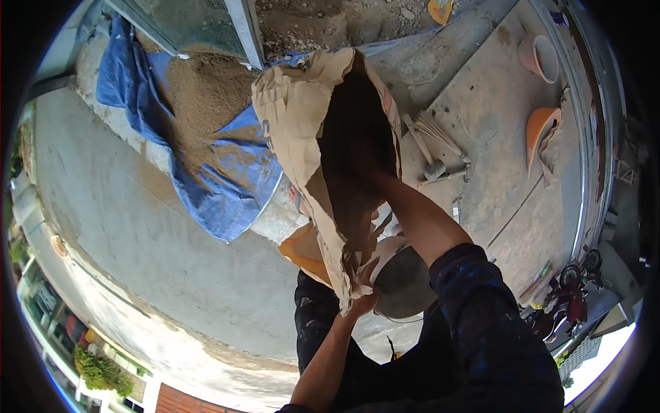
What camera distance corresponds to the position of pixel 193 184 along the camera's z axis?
2.401 ft

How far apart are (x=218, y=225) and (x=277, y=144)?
0.788 meters

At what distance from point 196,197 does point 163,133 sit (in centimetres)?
32.9

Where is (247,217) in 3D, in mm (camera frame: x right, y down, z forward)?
(-336, 26, 806)

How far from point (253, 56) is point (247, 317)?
154.9cm

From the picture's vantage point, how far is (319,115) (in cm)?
15.1

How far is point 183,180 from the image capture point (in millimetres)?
688

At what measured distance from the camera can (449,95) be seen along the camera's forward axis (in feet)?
2.067

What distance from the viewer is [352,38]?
529 mm

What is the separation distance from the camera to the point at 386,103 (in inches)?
11.25

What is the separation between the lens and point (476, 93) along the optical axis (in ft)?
2.017

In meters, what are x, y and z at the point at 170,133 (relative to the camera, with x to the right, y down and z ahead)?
(-0.635, -0.308, 0.616)

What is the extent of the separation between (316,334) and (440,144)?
2.587ft

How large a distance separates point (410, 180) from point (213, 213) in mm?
830

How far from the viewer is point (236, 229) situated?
0.850 metres

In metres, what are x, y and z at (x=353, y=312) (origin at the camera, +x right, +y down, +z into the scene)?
(0.047, 0.215, 0.412)

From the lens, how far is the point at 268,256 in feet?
3.244
